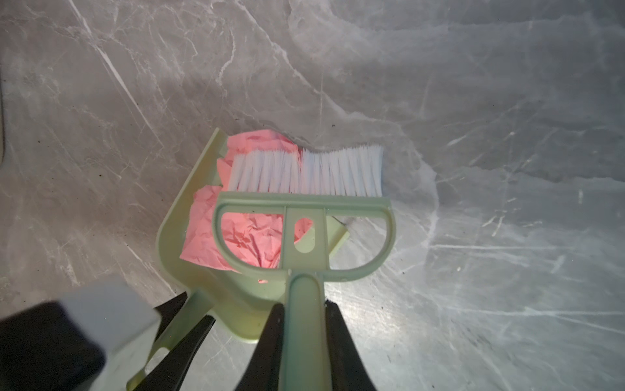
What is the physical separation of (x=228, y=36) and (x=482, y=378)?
29.6cm

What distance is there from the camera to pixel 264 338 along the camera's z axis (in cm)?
6.5

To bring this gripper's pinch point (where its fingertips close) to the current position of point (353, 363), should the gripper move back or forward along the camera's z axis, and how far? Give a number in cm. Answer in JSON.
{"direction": "back", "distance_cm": 3.9}

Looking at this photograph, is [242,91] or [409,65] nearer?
[409,65]

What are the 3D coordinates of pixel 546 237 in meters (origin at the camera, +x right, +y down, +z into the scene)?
(0.139, 0.026, 0.126)

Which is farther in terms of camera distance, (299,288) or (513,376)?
(513,376)

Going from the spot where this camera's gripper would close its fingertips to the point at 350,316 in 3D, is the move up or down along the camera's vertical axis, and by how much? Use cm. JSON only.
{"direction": "down", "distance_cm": 4.0}

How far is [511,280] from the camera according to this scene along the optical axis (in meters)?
0.133

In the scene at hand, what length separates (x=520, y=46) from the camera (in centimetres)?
12.4

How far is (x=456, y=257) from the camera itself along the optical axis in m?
0.141

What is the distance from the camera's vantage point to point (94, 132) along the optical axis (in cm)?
24.3

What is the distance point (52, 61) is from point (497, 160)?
451mm

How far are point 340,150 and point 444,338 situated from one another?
0.138 meters

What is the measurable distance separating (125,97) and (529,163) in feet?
1.102

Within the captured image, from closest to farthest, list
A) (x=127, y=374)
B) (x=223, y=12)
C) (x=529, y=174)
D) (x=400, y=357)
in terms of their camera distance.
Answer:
(x=127, y=374)
(x=529, y=174)
(x=400, y=357)
(x=223, y=12)

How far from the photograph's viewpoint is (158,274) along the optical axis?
8.95 inches

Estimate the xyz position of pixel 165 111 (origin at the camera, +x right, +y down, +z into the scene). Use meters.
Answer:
(-0.133, -0.069, 0.209)

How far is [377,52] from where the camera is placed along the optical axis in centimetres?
14.8

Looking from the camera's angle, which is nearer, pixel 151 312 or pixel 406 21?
pixel 151 312

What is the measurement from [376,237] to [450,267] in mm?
48

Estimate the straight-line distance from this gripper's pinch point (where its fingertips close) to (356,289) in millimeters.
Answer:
81

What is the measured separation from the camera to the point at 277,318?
7.5 centimetres

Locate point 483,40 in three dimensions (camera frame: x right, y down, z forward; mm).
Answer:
(105, -82, 129)

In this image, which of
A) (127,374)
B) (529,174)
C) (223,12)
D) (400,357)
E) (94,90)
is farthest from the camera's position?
(94,90)

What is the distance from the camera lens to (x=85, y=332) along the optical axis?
7.0cm

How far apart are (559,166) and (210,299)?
24.5 centimetres

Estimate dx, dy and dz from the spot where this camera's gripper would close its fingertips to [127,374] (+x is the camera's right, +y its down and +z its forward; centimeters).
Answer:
(-6.6, 1.6, -1.1)
